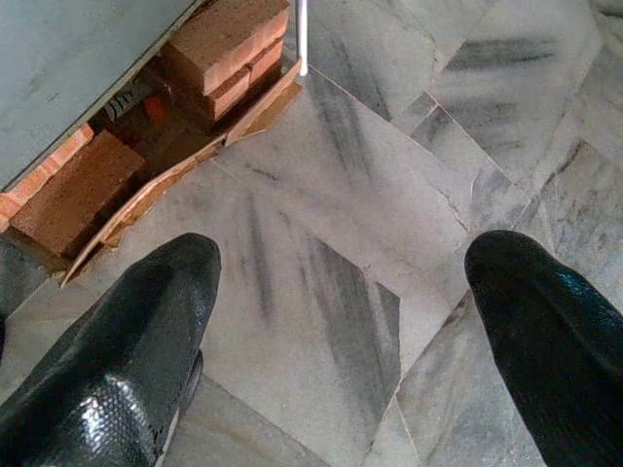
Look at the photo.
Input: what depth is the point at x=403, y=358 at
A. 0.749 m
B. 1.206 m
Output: A
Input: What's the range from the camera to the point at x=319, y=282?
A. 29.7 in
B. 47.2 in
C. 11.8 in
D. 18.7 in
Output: A
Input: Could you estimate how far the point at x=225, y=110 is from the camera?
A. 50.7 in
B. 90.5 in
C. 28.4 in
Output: C
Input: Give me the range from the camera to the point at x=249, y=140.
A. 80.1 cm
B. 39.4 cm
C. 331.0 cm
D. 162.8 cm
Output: A
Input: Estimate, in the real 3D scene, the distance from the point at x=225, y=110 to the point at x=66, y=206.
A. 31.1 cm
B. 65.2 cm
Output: A
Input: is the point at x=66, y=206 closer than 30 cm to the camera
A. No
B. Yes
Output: A
